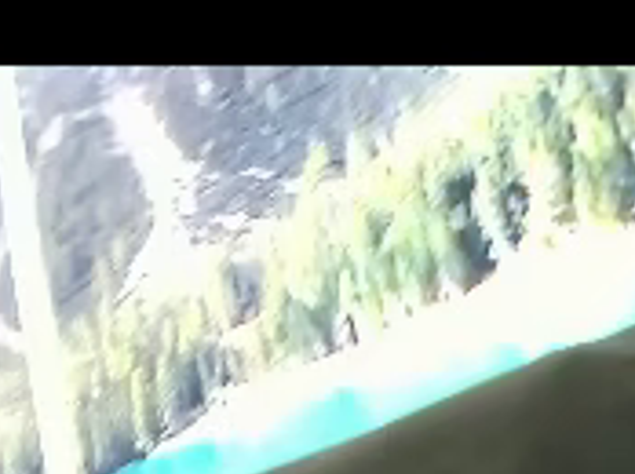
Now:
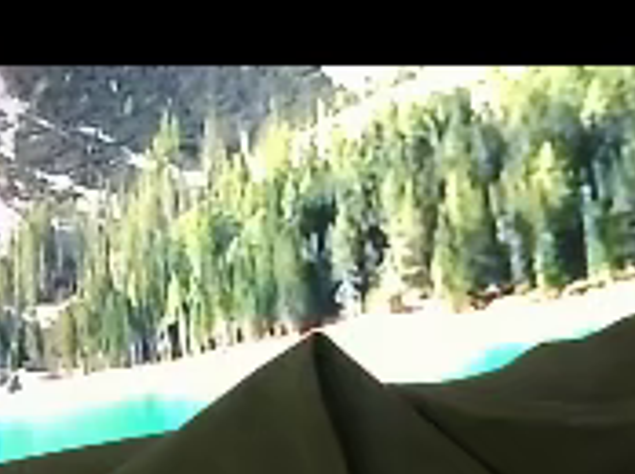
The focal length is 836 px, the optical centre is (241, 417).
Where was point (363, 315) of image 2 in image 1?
[519, 262]
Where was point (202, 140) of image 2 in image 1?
[346, 153]
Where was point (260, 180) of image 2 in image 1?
[403, 171]
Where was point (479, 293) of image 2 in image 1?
[626, 214]
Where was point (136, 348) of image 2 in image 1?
[320, 344]
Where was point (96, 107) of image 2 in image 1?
[254, 151]
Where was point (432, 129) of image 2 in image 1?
[551, 82]
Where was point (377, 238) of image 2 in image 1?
[518, 192]
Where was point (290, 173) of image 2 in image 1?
[427, 158]
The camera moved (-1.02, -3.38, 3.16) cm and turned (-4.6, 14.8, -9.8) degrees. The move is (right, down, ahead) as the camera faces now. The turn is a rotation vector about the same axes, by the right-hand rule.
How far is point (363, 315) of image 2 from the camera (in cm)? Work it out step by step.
Match in image 1: (519, 262)
Lens distortion: small
Without the rotation = (519, 262) rotated by (4.6, -14.8, 9.8) degrees = (324, 232)
Shift in y = 232 - 315 = -83 px
Pixels from centre = 232 - 417 = -185 px
Depth = (focal length * move down - pixels from centre * move ahead) / shift = (836 * (-3.38) - (-185) * 3.16) / (-83) = (-2825.68 - (-584.6)) / (-83) = -2241.08 / (-83) = 27.0 cm
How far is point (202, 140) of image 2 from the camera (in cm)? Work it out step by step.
Match in image 1: (346, 153)
Lens distortion: small
Without the rotation = (346, 153) rotated by (4.6, -14.8, 9.8) degrees = (180, 83)
Shift in y = 83 - 140 = -57 px
Pixels from centre = 83 - 417 = -334 px
Depth = (focal length * move down - pixels from centre * move ahead) / shift = (836 * (-3.38) - (-334) * 3.16) / (-57) = (-2825.68 - (-1055.44)) / (-57) = -1770.24 / (-57) = 31.1 cm
